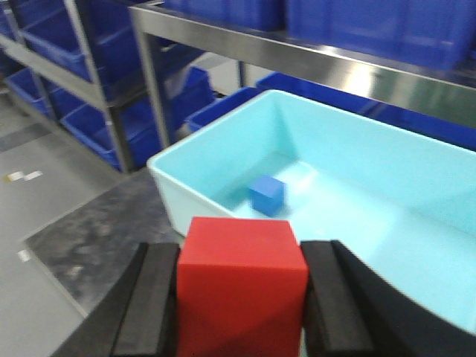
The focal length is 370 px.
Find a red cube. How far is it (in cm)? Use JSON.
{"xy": [241, 286], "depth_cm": 9.4}
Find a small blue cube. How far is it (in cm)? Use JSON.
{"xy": [267, 194], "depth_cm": 45.4}
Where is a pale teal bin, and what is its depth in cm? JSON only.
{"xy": [190, 197], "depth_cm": 38.0}
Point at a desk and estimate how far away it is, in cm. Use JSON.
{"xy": [92, 238], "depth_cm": 49.8}
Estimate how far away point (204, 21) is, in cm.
73.5
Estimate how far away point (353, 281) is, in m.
0.087
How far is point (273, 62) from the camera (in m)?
0.650
